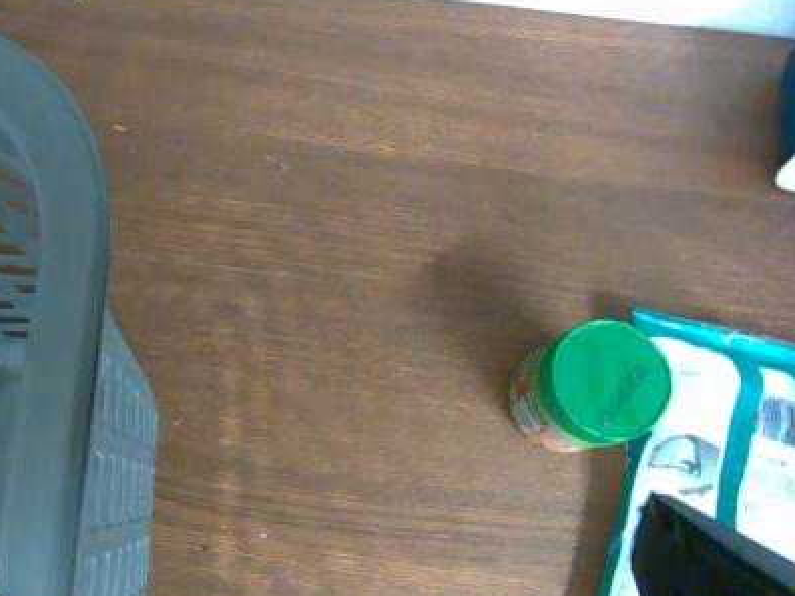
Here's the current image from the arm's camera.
How far must I translate sideways so my jaws align with the jar seen at column 593, row 382 (cm)? Round it. Count right as positive.
+15
How far is the jar seen at column 593, row 382 from where the picture was taken (cm)? Round it.
35
